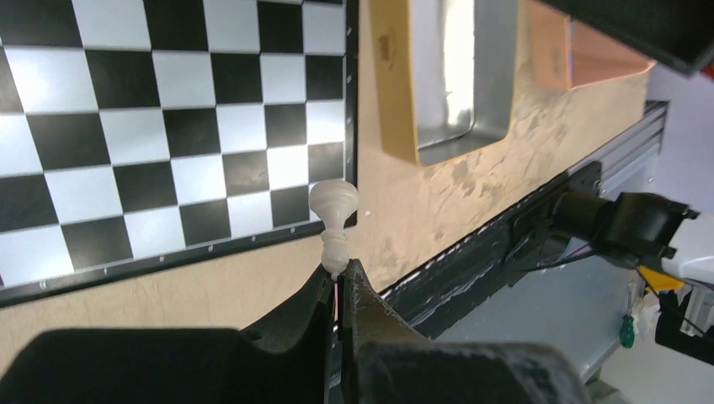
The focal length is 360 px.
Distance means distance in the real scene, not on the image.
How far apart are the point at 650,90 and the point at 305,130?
644mm

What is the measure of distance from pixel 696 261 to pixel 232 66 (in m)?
0.466

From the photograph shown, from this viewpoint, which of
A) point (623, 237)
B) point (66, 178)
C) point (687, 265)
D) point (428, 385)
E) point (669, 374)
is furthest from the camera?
point (669, 374)

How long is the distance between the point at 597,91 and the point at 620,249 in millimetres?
221

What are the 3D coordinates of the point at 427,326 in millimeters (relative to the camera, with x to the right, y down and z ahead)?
(79, 147, 441)

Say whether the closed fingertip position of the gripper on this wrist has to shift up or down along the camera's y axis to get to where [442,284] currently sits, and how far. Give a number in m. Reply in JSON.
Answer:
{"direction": "down", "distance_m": 0.071}

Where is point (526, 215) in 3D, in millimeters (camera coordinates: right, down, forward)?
(216, 14, 474)

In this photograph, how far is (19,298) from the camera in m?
0.210

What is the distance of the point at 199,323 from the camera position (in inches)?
11.52

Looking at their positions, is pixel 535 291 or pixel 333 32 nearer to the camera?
pixel 333 32

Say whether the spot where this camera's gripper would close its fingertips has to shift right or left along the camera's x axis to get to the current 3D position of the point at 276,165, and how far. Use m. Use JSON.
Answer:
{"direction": "left", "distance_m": 0.056}

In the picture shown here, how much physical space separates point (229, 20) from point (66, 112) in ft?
0.343

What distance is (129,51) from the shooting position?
20.0cm

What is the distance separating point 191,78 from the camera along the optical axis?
0.723 feet

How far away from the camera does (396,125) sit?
0.974 ft

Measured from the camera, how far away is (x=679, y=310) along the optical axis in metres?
1.165

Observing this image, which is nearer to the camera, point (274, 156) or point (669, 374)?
point (274, 156)

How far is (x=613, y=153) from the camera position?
1.848 ft

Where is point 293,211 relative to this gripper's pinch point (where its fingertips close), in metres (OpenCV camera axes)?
(-0.047, -0.020, 0.139)

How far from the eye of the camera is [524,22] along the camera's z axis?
1.239 ft

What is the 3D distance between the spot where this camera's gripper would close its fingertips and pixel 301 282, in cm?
19.6

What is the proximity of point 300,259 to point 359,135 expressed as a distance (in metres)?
0.121

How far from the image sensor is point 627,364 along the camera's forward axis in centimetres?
225.0

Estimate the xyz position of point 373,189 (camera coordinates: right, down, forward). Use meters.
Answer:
(0.010, -0.015, 0.342)

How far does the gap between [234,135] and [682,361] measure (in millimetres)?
2995

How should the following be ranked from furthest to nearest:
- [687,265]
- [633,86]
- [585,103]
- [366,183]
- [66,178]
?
[633,86]
[585,103]
[687,265]
[366,183]
[66,178]

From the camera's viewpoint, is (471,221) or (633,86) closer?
(471,221)
